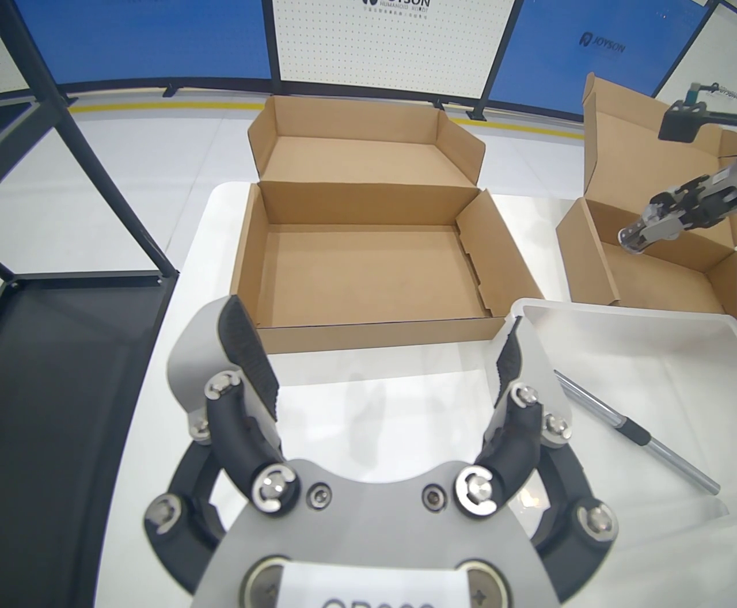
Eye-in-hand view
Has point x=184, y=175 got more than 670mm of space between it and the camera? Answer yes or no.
yes
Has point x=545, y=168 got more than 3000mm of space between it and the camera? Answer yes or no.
no
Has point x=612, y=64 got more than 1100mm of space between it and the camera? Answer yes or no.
yes
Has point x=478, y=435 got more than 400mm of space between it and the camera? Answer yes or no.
no
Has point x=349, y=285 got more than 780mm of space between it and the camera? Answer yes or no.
no
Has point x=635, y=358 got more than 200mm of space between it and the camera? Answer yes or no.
yes
